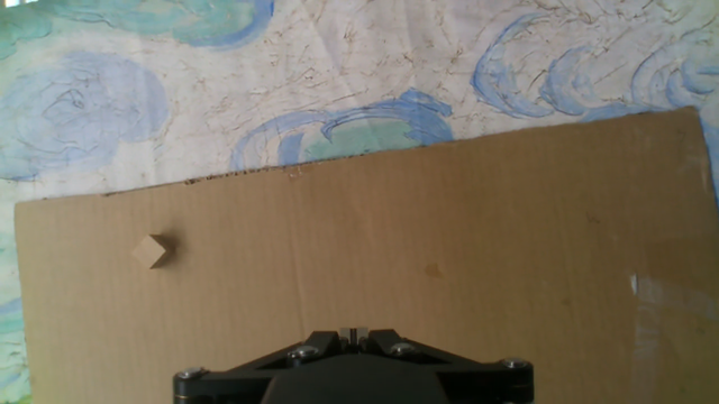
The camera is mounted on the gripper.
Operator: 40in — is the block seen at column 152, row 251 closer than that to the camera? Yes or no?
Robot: yes
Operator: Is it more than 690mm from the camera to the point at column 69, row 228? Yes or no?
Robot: no
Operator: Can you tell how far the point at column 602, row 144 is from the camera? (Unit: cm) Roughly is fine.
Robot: 42cm
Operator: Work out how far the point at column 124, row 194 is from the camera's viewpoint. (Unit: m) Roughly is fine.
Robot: 0.42m
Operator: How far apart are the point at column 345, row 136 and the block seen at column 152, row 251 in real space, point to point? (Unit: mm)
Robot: 180mm
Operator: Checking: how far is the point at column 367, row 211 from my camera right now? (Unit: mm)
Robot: 421mm
